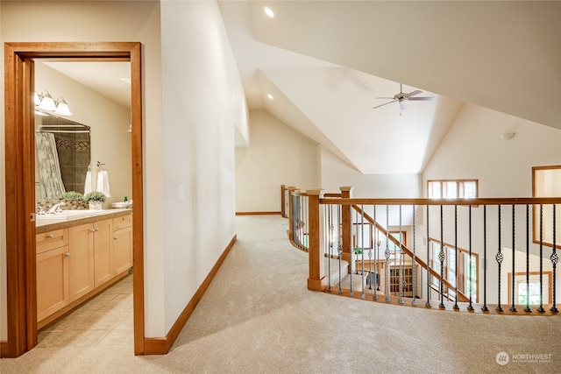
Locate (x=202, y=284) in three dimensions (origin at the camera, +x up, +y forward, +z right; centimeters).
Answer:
(-101, 267, -81)

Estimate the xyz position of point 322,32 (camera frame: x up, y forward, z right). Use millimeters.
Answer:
(2005, 3342, 541)

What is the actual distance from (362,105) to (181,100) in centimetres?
533

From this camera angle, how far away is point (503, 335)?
1.93m

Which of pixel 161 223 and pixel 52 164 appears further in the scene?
pixel 52 164

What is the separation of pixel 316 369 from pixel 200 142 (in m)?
2.20

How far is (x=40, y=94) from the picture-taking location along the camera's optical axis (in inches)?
112

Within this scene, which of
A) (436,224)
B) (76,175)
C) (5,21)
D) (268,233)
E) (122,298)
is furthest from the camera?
(436,224)

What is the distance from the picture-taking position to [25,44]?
1.71 meters

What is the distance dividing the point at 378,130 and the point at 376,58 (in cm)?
426

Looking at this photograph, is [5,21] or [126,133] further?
[126,133]

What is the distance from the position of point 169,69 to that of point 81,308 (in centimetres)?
247

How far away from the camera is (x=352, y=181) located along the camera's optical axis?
933 cm

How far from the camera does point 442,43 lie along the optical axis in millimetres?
2400

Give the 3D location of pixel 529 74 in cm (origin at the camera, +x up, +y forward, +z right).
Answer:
(96, 218, 211)

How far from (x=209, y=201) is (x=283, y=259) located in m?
1.49

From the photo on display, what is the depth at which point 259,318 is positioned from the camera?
220 centimetres

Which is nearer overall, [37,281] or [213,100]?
[37,281]

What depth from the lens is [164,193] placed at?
177 cm

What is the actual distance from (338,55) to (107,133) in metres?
3.56

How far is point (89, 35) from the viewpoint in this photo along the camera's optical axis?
1.72 m

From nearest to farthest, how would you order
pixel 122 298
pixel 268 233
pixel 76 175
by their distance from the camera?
pixel 122 298 < pixel 76 175 < pixel 268 233

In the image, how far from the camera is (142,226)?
1.74 metres
